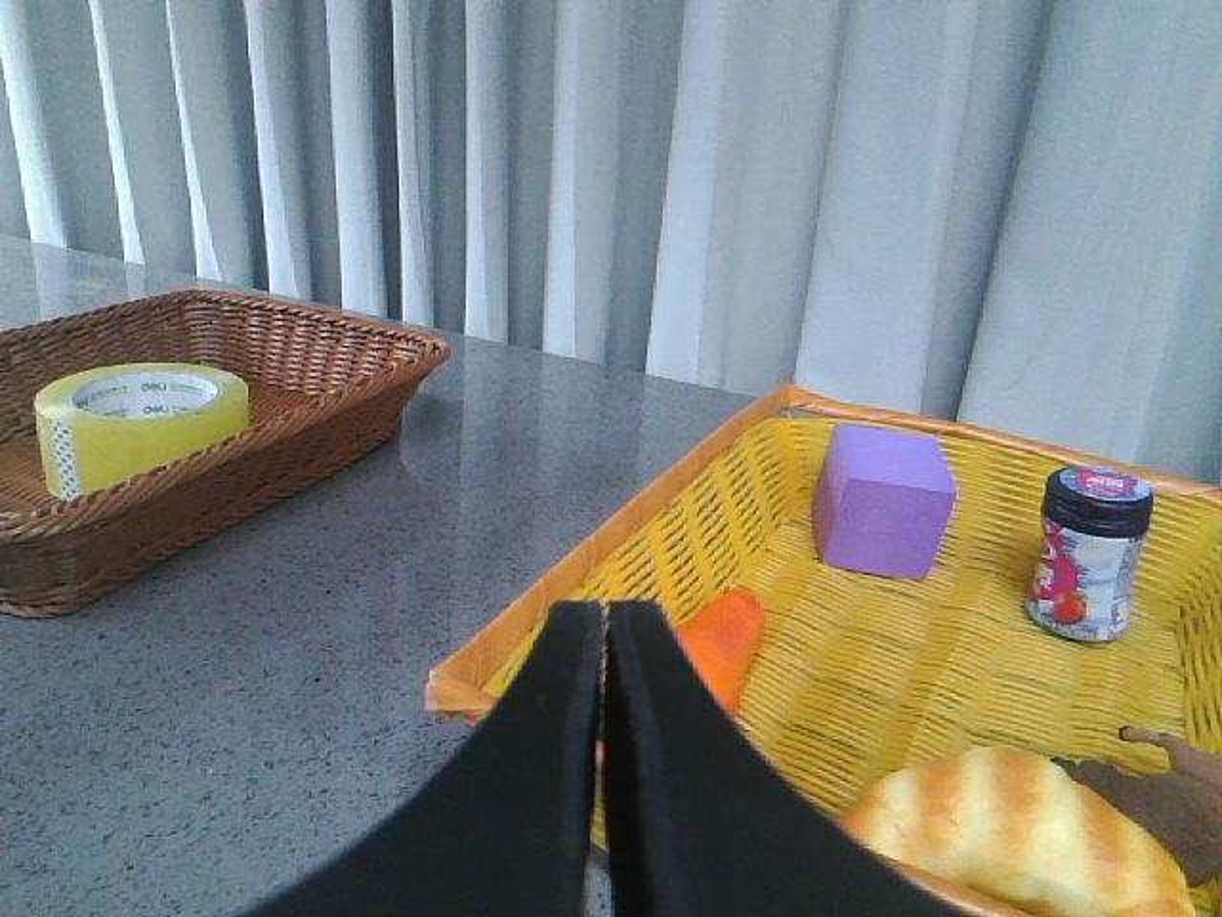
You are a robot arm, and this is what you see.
the yellow basket-the tape closer to camera ... yellow basket
the bread roll distance to camera (centimetres) ... 29.7
lens-to-purple cube distance (centimetres) ... 49.5
depth reading for the orange carrot (centimetres) ... 39.9
